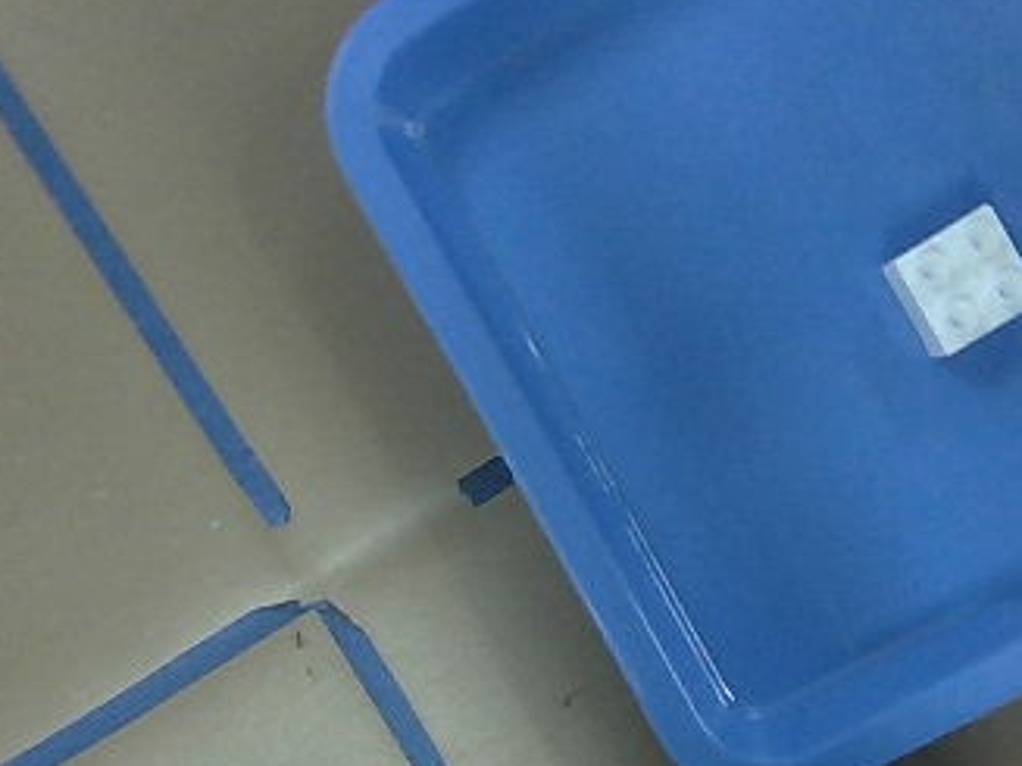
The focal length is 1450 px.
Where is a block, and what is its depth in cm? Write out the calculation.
Position in the image: (961, 282)
Opposite edges: (906, 314), (1018, 251)
Apparent size = sqrt((1018 - 906)^2 + (314 - 251)^2) = 129 px
True size: about 3.8 cm
Depth = focal length * true size / apparent size = 1450 * 3.8 / 129 = 42.7 cm
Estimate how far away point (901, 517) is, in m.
0.461
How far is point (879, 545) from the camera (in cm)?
46.2
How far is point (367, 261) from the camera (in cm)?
47.1
